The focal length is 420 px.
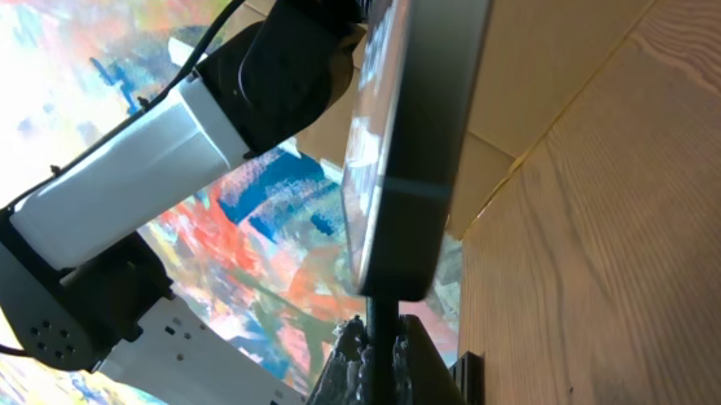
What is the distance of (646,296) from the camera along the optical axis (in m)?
0.34

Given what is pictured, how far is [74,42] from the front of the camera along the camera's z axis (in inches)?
35.09

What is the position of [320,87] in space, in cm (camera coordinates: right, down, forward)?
(-2.1, -5.9, 21.6)

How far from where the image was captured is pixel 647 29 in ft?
1.88

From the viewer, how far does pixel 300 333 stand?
1.19 metres

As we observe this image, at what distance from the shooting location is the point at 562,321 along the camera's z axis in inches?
16.84

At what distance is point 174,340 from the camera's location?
13.80 inches

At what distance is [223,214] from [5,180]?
0.63 metres

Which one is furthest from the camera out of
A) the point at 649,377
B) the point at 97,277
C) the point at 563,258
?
the point at 563,258

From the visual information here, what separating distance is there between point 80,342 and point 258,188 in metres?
0.69

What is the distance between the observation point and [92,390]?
5.516ft

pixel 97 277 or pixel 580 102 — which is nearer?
pixel 97 277

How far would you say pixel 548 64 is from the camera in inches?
26.66

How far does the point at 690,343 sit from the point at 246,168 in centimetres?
85.6

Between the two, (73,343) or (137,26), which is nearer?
(73,343)

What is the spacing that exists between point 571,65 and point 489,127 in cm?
16.5

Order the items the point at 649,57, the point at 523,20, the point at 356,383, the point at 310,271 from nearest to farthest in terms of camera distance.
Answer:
the point at 356,383 < the point at 649,57 < the point at 523,20 < the point at 310,271

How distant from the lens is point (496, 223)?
0.74 metres

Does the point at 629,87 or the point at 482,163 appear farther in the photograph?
the point at 482,163

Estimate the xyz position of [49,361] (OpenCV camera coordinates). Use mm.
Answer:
(-224, 115, 308)

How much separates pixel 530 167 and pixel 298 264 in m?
0.60

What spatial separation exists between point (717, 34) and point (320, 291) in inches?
36.04

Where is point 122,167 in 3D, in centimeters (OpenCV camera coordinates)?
(-14.7, -2.2, 26.1)
